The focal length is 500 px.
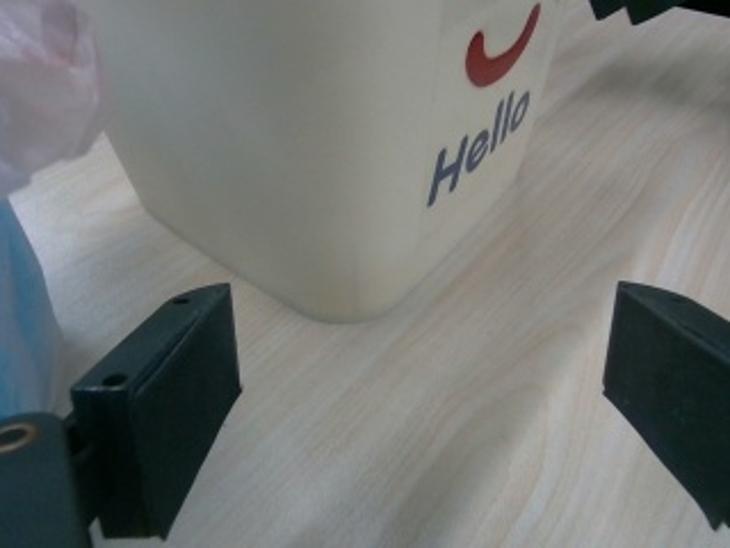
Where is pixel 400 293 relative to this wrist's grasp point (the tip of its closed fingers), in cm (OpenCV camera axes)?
(-0.1, 0.0, 6.7)

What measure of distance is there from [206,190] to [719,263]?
20.0 cm

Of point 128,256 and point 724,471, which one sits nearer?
point 724,471

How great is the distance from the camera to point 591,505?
13.3 cm

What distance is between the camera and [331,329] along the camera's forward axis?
177 millimetres

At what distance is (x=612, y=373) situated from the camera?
0.094m

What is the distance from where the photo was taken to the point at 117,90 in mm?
165

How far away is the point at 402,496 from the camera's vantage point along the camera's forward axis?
5.37 inches

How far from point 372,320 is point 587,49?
277 millimetres

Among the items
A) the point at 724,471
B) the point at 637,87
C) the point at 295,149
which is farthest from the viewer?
the point at 637,87

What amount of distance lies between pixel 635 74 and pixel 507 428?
27.0cm

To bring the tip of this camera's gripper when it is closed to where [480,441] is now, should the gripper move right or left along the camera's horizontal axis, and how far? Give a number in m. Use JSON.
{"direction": "right", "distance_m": 0.021}

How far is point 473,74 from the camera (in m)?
0.140

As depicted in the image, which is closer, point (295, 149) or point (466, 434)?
point (295, 149)

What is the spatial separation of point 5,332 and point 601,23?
415 mm

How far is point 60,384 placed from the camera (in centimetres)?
15.7

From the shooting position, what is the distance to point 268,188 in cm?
14.1

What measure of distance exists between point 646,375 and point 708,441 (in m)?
0.015

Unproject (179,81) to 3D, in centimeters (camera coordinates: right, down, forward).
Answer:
(-5.0, -5.1, 13.4)

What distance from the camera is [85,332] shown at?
0.179 metres

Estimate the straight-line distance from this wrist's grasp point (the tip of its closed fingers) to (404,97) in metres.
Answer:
0.053

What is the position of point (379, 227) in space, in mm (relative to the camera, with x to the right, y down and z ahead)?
(5, -14, 149)

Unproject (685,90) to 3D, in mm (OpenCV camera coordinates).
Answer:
(196, -112, 294)

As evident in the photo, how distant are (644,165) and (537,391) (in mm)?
150

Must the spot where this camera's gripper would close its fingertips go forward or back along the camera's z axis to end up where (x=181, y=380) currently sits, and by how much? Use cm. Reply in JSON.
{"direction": "back", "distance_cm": 3.6}

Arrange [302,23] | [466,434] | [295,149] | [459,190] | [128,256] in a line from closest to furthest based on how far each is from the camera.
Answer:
1. [302,23]
2. [295,149]
3. [466,434]
4. [459,190]
5. [128,256]

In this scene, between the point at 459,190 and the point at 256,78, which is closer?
the point at 256,78
